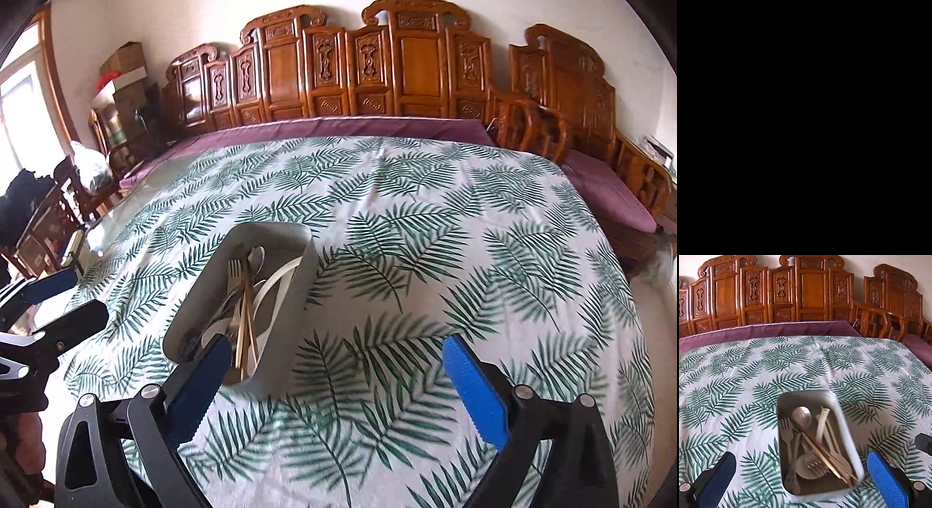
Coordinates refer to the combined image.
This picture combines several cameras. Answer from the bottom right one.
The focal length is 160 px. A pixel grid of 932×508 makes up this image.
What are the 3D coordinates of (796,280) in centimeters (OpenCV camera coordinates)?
(-6.8, -83.0, 115.1)

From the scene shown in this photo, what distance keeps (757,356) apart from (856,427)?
1.356 feet

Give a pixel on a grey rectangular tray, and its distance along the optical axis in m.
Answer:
[844, 422], 0.284 m

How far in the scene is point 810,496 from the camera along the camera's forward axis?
178mm

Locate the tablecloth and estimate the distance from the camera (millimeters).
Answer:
(723, 390), 418 millimeters

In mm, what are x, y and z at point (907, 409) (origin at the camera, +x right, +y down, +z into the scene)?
(285, 68, 389)

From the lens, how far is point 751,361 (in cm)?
54.3

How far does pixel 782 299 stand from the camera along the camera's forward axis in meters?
1.203

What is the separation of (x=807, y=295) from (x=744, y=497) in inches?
53.25

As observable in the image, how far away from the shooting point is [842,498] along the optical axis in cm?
21.5

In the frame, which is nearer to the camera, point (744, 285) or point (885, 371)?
point (885, 371)

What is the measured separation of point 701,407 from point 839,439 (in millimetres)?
351

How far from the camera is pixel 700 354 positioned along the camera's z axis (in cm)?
60.5

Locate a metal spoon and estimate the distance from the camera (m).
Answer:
(802, 414), 0.315 m

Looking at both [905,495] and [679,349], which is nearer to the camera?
[905,495]

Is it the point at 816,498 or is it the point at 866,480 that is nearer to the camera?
the point at 816,498

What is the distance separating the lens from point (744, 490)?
0.217 m

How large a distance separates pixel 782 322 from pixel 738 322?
0.374 meters

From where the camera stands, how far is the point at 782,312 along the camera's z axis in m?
1.248

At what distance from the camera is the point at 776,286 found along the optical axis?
1156 mm
